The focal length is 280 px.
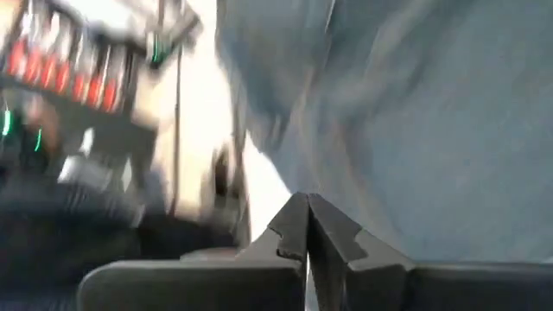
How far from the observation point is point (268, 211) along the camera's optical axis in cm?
31.7

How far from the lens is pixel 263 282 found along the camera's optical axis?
0.034 m

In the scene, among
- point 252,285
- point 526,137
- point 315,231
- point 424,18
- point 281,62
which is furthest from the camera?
point 281,62

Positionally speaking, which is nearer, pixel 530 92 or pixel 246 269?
pixel 246 269

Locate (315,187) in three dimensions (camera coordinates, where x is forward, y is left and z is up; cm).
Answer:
(28.4, -3.9, -3.2)

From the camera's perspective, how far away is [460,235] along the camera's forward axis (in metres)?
0.192

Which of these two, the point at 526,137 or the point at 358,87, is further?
the point at 358,87

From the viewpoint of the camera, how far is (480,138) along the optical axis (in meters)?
0.202

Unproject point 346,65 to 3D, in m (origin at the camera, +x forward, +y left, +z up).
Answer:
(0.302, -0.075, 0.099)

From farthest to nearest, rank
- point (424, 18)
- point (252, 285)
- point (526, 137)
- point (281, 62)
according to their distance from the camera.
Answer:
1. point (281, 62)
2. point (424, 18)
3. point (526, 137)
4. point (252, 285)

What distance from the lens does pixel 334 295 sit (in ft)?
0.222

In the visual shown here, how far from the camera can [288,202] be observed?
0.093 m

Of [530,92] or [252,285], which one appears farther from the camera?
[530,92]

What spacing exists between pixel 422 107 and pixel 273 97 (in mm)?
182

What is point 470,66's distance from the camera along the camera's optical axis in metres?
0.219

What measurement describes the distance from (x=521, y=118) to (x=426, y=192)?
0.258 ft

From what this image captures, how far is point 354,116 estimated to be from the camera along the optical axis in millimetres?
279

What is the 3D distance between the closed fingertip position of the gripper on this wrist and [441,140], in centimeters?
16.6

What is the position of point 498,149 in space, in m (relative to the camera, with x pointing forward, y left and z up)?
(0.193, -0.155, 0.005)

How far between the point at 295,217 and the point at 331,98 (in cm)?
24.4

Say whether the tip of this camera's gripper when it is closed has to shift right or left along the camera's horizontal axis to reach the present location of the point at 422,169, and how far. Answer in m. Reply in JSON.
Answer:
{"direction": "right", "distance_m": 0.106}

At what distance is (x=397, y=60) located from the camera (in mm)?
261

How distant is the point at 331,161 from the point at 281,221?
212 millimetres

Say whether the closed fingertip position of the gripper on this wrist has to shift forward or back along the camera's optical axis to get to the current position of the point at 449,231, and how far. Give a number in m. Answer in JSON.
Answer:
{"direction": "forward", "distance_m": 0.089}

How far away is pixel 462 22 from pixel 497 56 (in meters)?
0.046

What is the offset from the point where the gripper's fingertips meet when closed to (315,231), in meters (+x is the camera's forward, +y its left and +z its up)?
(-0.026, -0.001, -0.004)

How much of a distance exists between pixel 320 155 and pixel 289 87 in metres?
0.106
